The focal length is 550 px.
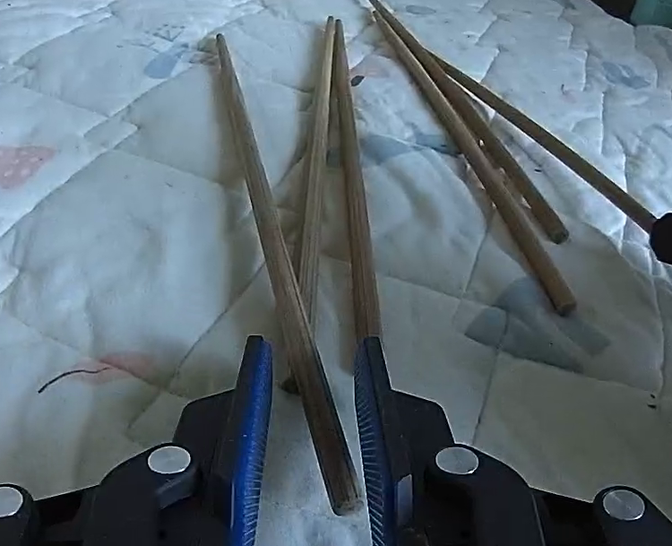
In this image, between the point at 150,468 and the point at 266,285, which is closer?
the point at 150,468

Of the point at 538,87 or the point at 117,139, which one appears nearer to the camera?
the point at 117,139

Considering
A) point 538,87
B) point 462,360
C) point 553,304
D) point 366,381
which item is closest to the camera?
point 366,381

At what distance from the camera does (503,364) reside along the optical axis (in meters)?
0.155

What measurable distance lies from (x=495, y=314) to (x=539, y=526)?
0.105m

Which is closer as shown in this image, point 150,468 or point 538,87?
point 150,468

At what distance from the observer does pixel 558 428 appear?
142 millimetres

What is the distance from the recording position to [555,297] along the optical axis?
17.5 centimetres

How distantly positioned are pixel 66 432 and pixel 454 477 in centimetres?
8.8

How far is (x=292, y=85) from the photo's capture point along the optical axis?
243 millimetres

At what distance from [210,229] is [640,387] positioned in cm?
14.7

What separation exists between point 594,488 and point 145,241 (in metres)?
0.148

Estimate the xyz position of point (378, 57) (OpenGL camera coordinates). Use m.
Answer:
(0.024, 0.116, -0.282)

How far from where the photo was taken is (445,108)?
9.65 inches

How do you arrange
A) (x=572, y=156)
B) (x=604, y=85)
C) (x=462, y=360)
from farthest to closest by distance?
(x=604, y=85)
(x=572, y=156)
(x=462, y=360)

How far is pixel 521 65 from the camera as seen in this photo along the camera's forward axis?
31.9 centimetres

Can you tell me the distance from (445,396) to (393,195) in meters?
0.083

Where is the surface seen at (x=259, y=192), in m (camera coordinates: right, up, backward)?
(-0.026, 0.027, -0.182)

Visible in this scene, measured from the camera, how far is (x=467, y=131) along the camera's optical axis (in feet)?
0.774

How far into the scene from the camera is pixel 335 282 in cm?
16.5

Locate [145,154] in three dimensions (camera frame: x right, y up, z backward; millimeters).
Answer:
(-69, 42, -189)

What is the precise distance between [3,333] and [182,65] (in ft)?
0.527

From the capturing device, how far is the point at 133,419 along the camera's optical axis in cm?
12.2
